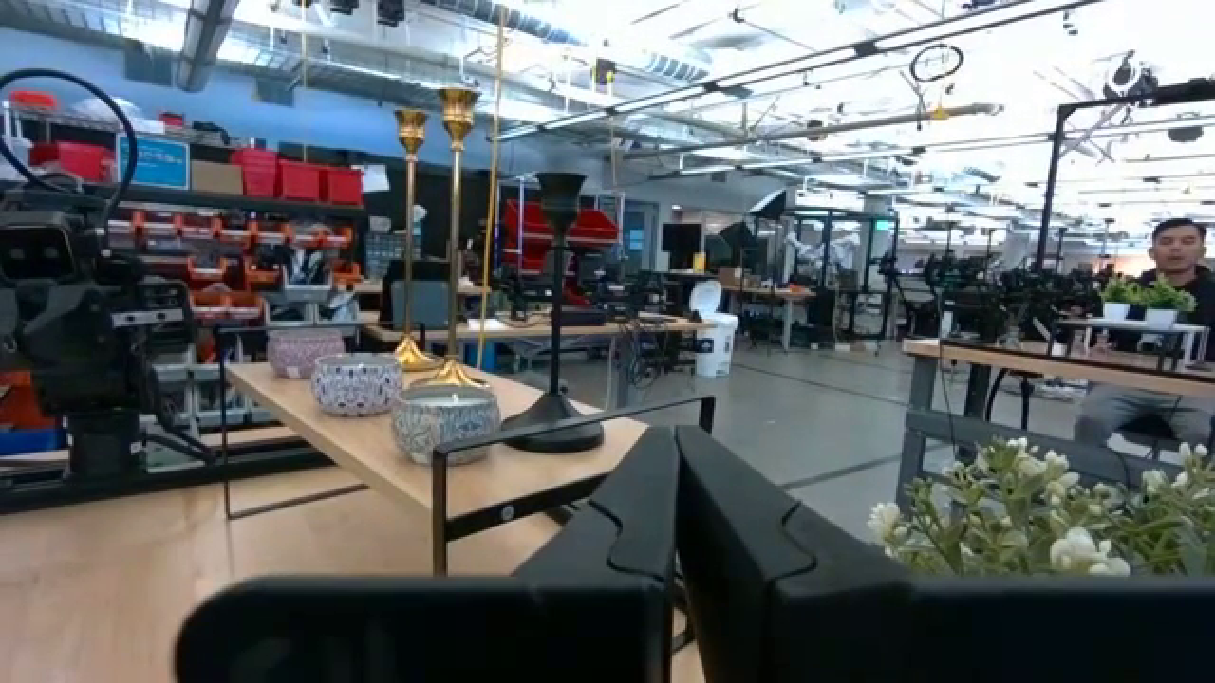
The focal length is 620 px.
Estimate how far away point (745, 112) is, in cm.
503.3
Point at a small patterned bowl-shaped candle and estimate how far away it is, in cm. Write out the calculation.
Pixel: (355, 378)
Edges: (312, 385), (401, 385)
Size in the image = 401 - 312 = 89 px
Physical size ≈ 5.8 cm
Depth = focal length · physical size / size in the image = 620 · 5.8 / 89 = 40.4 cm
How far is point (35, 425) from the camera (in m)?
2.020
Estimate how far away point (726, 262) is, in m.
5.428
